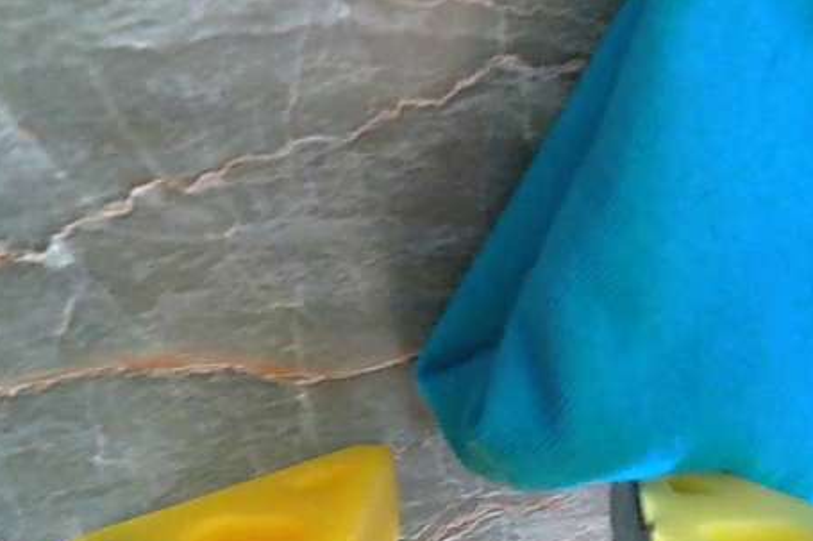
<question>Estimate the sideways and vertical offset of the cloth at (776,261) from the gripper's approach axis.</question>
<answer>36 millimetres to the right, 28 millimetres up</answer>
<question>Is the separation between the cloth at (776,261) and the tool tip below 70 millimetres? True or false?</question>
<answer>true</answer>
